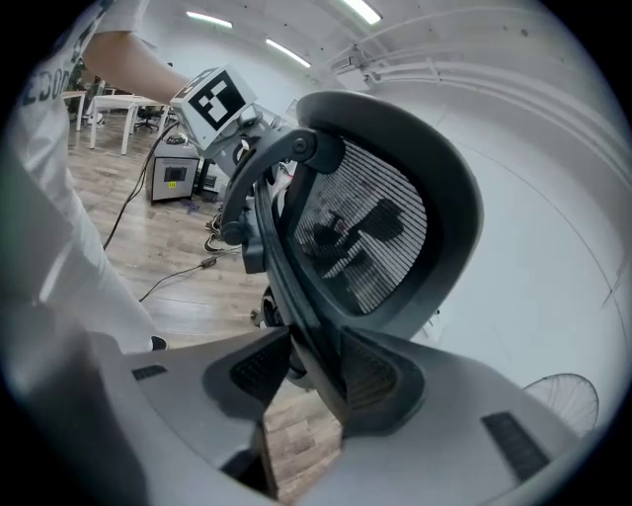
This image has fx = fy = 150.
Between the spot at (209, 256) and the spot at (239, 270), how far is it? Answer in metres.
0.258 m.

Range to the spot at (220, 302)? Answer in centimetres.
83.6 cm.

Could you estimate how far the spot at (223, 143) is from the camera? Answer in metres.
0.171 m.

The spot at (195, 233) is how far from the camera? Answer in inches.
41.3 in.

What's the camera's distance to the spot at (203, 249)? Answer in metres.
1.014 m.

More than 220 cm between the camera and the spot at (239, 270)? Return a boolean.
False

